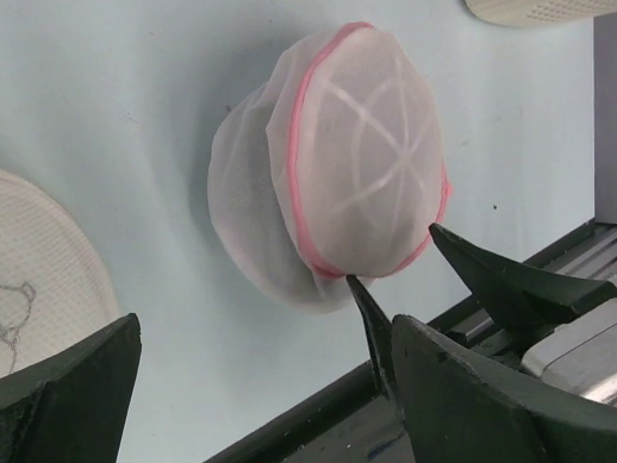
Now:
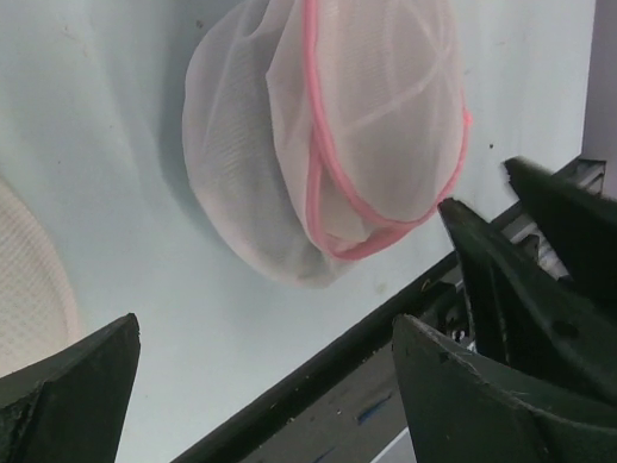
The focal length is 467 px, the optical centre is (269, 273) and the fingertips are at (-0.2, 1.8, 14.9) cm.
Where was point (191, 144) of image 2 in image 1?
[213, 191]
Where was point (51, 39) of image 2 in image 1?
[115, 119]
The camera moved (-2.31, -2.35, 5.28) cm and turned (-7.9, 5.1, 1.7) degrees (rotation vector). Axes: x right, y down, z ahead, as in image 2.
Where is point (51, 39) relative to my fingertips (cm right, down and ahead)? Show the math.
In image 1: (115, 119)
Lens distortion: small
Corrected for the turn = (115, 119) rotated by (7.9, -5.1, -1.7) degrees = (51, 42)
Parallax in y = 42 - 39 = 3 px, too small to triangulate
Estimated depth ≈ 20.6 cm
Right of the camera ≈ -9.7 cm
Down from the camera ≈ -10.5 cm
Offset = (right, down, depth) - fingertips = (-9.7, -10.5, 20.6) - (-0.2, 1.8, 14.9) = (-9.5, -12.3, 5.7) cm
Between the fingers? no
